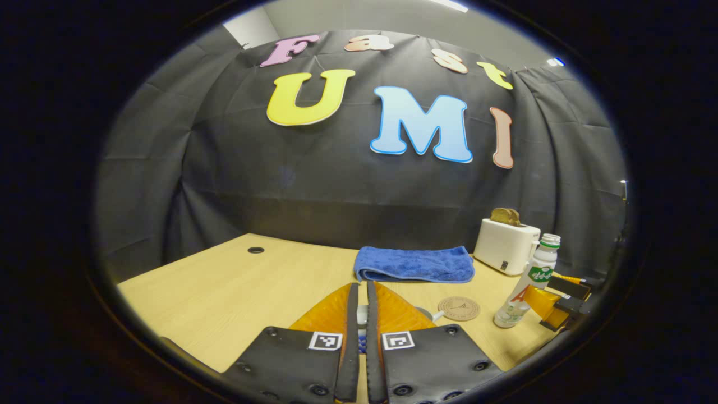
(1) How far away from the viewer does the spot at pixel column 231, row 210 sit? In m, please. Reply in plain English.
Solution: The spot at pixel column 231, row 210 sits 0.627m from the camera.
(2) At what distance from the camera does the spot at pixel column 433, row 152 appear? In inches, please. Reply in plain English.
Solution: The camera sees the spot at pixel column 433, row 152 at a depth of 23.5in.
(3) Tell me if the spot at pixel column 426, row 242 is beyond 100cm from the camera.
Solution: no
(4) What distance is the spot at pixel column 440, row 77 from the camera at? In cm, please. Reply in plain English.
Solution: Measured from the camera, the spot at pixel column 440, row 77 is 57.1cm away.
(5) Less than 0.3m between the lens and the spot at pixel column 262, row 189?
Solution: no
